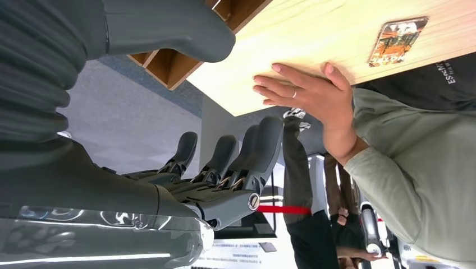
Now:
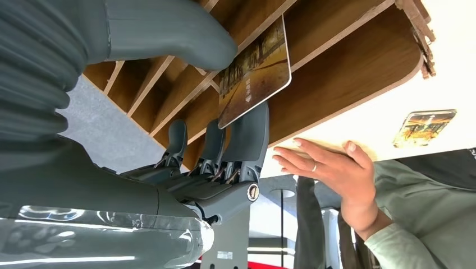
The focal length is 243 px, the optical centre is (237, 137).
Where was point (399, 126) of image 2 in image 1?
[374, 41]
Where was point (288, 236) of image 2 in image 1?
[278, 184]
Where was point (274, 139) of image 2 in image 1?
[242, 19]
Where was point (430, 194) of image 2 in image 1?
[404, 119]
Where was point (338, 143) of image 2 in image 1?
[316, 66]
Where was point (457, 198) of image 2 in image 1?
[427, 120]
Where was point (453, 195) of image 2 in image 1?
[424, 118]
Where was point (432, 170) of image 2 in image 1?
[407, 97]
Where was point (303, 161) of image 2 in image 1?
[284, 88]
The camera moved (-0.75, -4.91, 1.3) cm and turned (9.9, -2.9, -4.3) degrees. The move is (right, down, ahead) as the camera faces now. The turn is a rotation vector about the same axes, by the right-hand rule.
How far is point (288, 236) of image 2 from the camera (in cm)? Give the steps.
Match in image 1: (278, 184)
Lens distortion: small
With the camera's turn undone = (278, 184) rotated by (-9.9, 2.9, 4.3) degrees = (288, 234)
Parallax in y = 234 - 236 = -2 px, too small to triangulate
Depth by eye ≈ 384.6 cm
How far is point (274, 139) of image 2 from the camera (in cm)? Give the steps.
Match in image 1: (242, 19)
Lens distortion: small
With the camera's turn undone = (242, 19) rotated by (-9.9, 2.9, 4.3) degrees = (260, 68)
Parallax in y = 68 - 139 = -71 px
Pixels from centre = 68 - 137 = -69 px
Depth = (focal length · move down - pixels from centre · move ahead) / parallax = (243 · (-4.91) - (-69) · 1.3) / (-71) = (-1193.13 - (-89.7)) / (-71) = -1103.43 / (-71) = 15.5 cm
